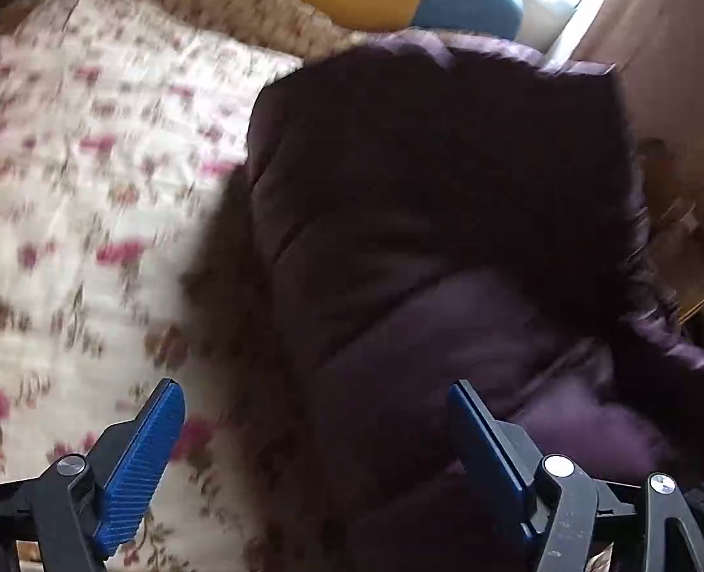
Q: In this picture, how far from the camera is the spot at pixel [108, 113]? Roughly is fine.
A: 27 cm
Q: What's the distance to the spot at pixel [205, 224] from the camera position? Roughly is fine.
A: 25 cm
Q: How far is the spot at pixel [584, 533] from me, looking through this camera? Roughly is fine.
A: 5 cm
Q: which of the spot at pixel [610, 170] and the spot at pixel [230, 326] does the camera see from farther away
A: the spot at pixel [230, 326]
